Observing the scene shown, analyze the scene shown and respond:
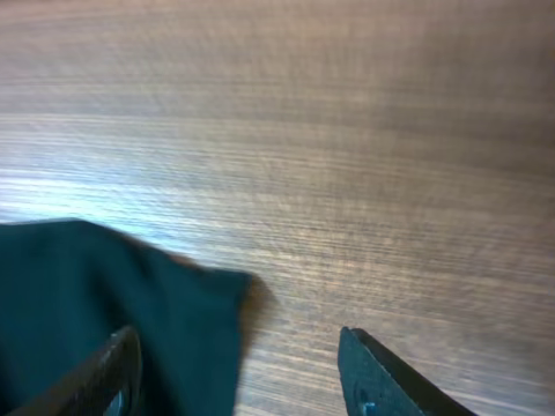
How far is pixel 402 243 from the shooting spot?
0.538 ft

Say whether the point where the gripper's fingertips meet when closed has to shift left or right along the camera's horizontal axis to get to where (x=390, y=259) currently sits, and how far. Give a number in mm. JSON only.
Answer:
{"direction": "right", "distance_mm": 55}

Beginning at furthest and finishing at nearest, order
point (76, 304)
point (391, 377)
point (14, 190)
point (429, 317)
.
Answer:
point (14, 190) > point (76, 304) > point (429, 317) > point (391, 377)

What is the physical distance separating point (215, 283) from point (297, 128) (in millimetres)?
85

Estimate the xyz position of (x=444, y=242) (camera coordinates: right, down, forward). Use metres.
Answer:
(0.069, 0.014, 0.161)

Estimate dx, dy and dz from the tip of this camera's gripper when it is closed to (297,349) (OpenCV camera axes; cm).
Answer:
(1.6, 2.5, 6.5)

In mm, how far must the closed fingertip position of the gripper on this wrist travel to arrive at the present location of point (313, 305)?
73

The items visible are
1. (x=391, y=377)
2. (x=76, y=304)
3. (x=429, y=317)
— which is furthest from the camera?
(x=76, y=304)

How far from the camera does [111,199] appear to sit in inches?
7.74

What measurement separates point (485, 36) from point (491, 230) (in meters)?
0.09

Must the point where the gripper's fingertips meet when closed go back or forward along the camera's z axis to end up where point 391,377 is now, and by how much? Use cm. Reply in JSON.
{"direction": "back", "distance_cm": 2.6}

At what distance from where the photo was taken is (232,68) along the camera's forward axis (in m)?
0.20

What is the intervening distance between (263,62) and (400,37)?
0.07 m

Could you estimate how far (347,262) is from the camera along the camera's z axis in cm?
16.6

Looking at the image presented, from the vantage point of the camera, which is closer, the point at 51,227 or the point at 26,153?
the point at 51,227

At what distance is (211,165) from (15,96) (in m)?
0.15

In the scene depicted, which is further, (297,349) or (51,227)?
(51,227)

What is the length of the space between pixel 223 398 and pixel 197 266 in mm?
59

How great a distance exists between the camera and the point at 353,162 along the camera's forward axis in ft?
0.58

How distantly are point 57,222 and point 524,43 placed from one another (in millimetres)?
250

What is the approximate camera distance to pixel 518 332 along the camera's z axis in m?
0.15

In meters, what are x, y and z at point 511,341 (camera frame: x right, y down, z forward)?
(0.088, 0.050, 0.147)

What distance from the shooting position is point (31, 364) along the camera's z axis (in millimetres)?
181

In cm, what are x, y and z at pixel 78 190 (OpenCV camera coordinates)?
(-11.2, -1.0, 20.2)

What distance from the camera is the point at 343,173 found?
17.7cm

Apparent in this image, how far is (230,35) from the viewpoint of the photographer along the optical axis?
21.2 centimetres

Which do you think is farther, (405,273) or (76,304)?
(76,304)
